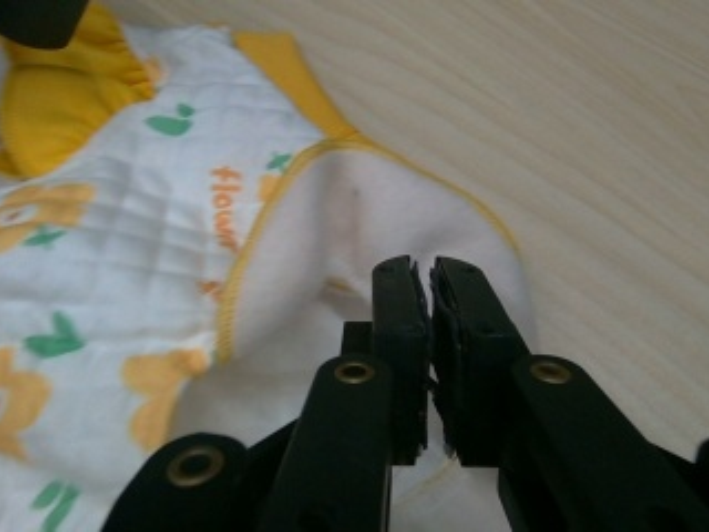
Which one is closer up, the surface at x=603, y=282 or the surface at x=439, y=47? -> The surface at x=603, y=282.
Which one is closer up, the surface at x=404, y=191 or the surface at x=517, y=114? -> The surface at x=404, y=191.
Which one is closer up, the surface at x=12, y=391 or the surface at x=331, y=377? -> The surface at x=331, y=377.
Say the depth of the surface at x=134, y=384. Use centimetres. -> 9.4 centimeters.
